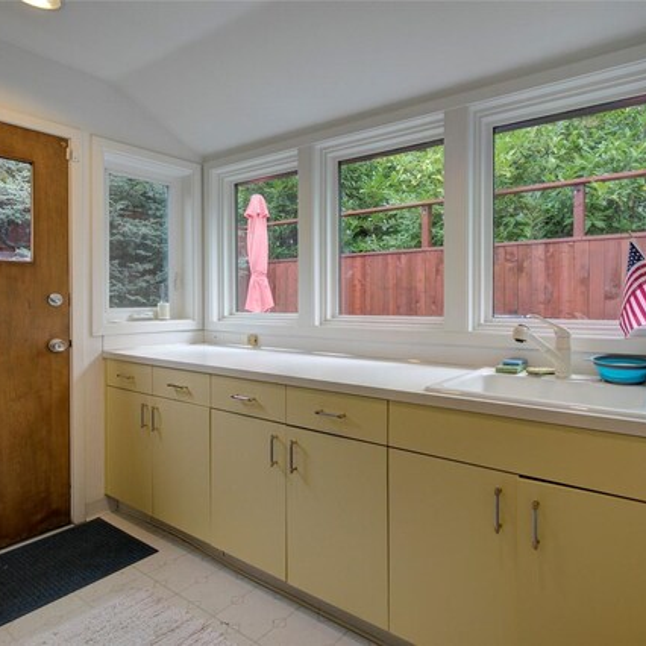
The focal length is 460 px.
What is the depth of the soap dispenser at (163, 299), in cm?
293.8
